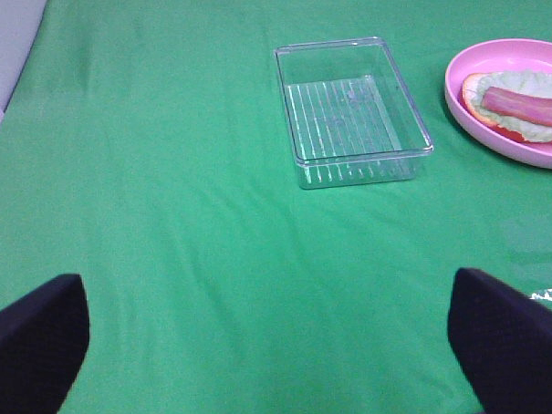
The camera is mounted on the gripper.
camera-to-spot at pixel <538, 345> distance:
4 inches
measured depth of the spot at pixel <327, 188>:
18 inches
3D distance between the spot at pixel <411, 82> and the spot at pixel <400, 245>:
10 inches
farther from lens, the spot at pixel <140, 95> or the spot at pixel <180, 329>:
The spot at pixel <140, 95>
